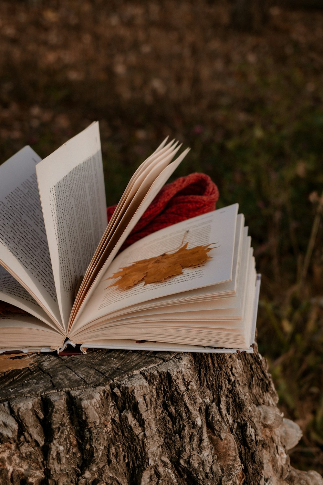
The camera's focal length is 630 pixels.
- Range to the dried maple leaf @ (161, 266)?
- Around 45.7 cm.
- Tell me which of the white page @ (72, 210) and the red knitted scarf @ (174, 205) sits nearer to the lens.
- The nearer one is the white page.
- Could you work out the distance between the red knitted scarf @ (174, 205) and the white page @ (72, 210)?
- Straight line: 12.3 cm.
